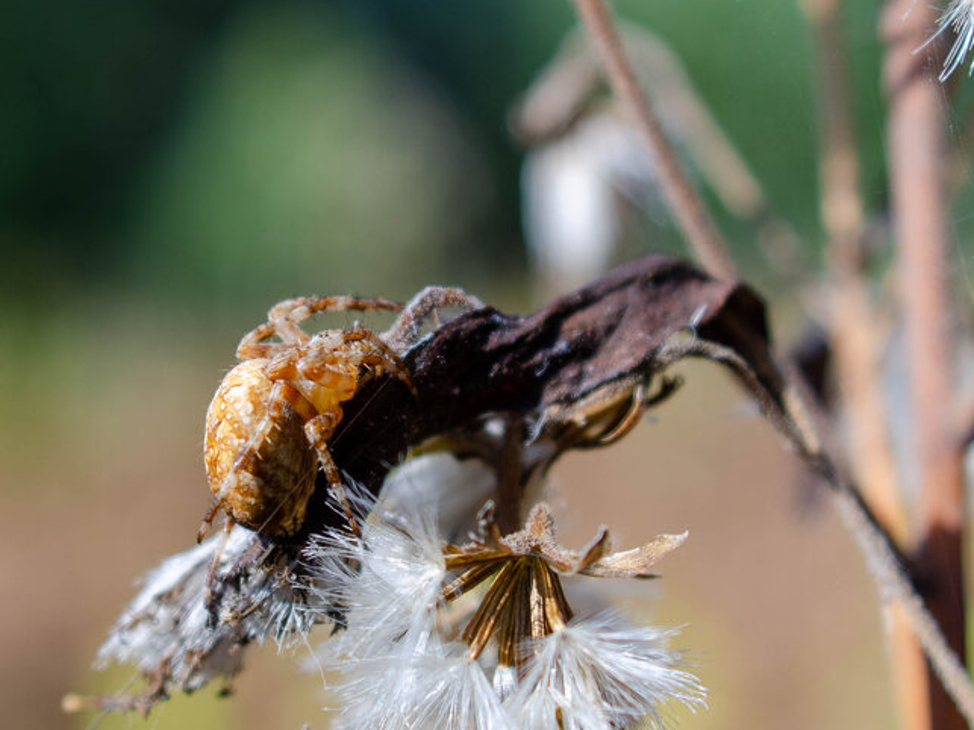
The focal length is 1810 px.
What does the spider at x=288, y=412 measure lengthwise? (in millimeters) 15
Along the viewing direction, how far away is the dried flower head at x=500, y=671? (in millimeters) 95
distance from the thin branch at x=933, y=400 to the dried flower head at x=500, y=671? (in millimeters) 49
